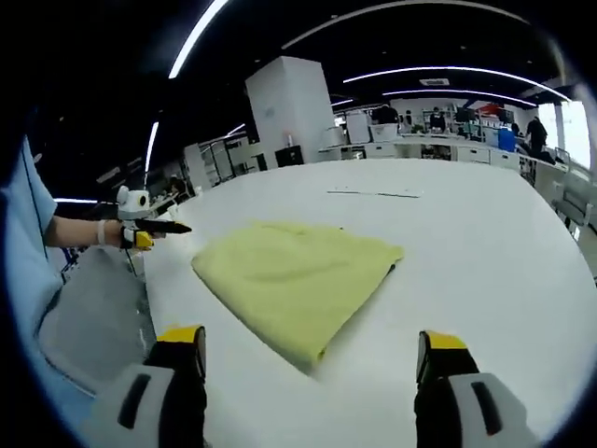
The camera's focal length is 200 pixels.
Quick one: depth of the point at (323, 89)?
2724 millimeters
How much farther away does the point at (450, 121) sit than the point at (378, 141)?
1579 millimeters
Tell me how far into the scene the point at (354, 182) sits, measured from the camera.
642 millimeters
What's the camera-distance offset of the point at (380, 284) beyond the point at (299, 333)?
38 millimeters
How far is the point at (380, 284) away from the point at (378, 141)?
2441 millimeters
please estimate depth for the point at (345, 194)
548 millimeters
